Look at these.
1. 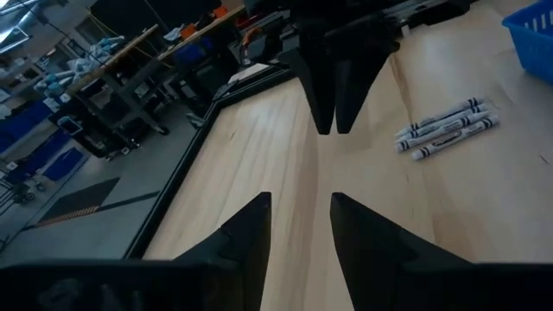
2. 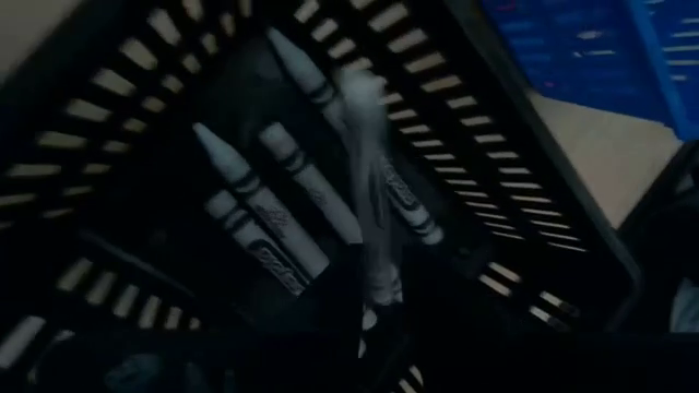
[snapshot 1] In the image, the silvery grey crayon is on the right.
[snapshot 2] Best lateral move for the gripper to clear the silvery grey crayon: right.
